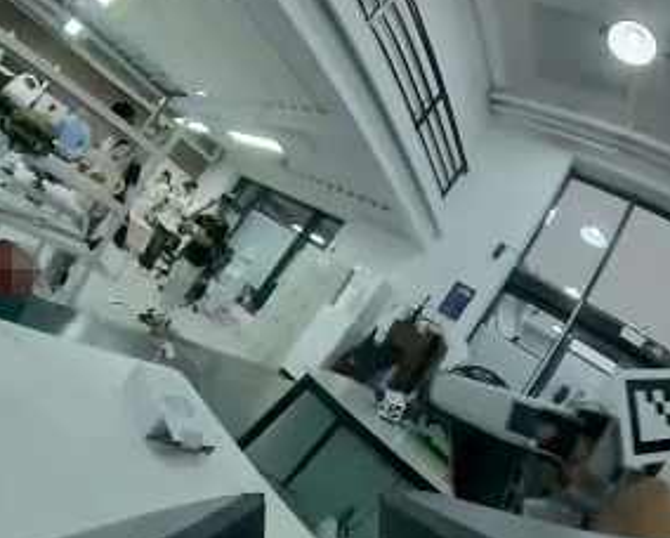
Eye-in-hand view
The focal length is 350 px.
<question>If you stretched a string from the surface at column 609, row 107 straight to the surface at column 428, row 317, how long would it be?</question>
<answer>12.2ft</answer>
<question>Measure how far the surface at column 451, row 22 and the surface at column 355, row 425 are from each other.</question>
<answer>14.0ft</answer>
<question>Estimate how far from the lens the surface at column 451, row 22 is.</question>
<answer>11.7ft</answer>
<question>Along the viewing direction, how far away is the surface at column 355, row 425?</question>
<answer>3.4ft</answer>
<question>How far away from the viewer does the surface at column 609, row 107 sit?</question>
<answer>13.0ft</answer>
<question>Which one is less deep in the scene, the surface at column 147, row 352 or the surface at column 428, row 317?</question>
<answer>The surface at column 147, row 352</answer>
